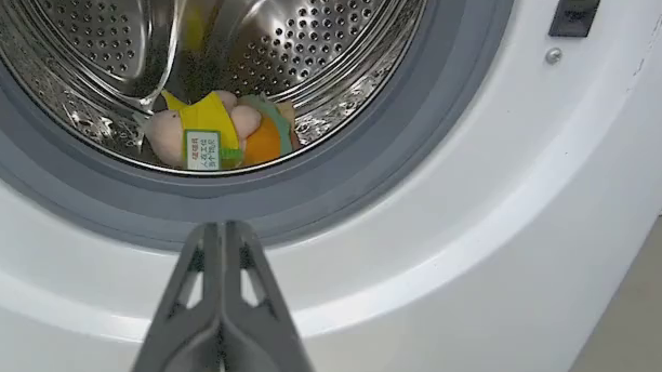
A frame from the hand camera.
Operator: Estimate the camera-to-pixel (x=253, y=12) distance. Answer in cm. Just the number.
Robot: 66.0
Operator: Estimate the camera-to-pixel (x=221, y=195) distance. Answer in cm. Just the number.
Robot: 40.9
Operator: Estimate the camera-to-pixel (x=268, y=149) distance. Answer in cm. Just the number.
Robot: 55.7
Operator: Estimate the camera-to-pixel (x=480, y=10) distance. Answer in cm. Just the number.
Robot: 30.7
